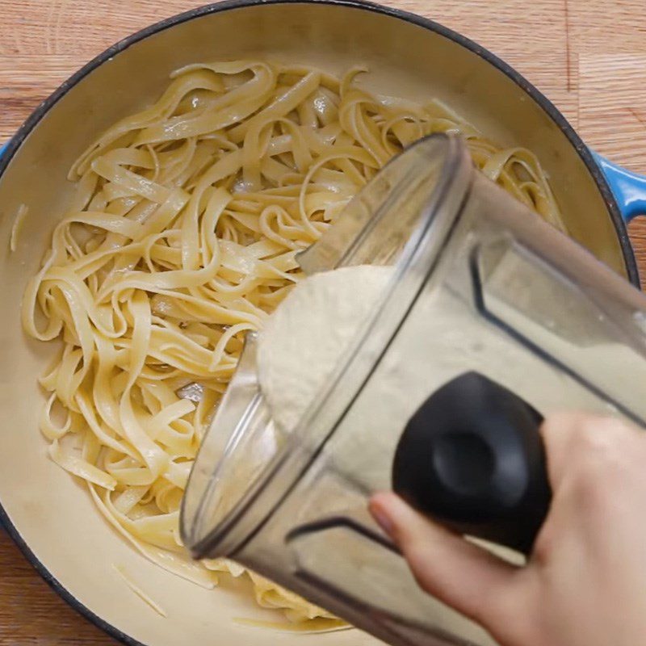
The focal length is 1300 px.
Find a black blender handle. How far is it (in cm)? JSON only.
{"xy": [476, 463], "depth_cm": 38.5}
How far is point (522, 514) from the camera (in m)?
0.383
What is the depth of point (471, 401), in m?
0.397
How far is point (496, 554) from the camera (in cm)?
39.3
